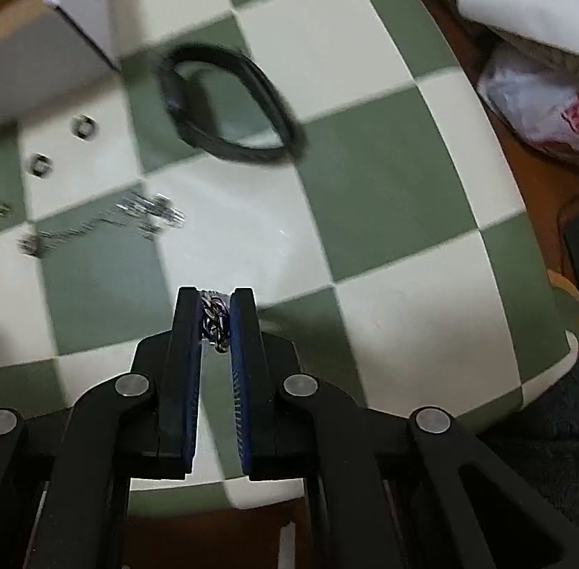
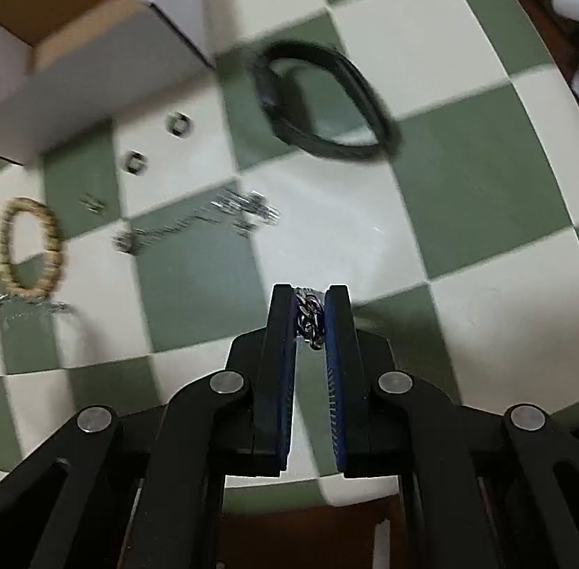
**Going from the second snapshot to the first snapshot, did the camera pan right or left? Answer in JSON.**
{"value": "right"}

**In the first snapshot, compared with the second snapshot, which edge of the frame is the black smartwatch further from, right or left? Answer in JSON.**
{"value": "right"}

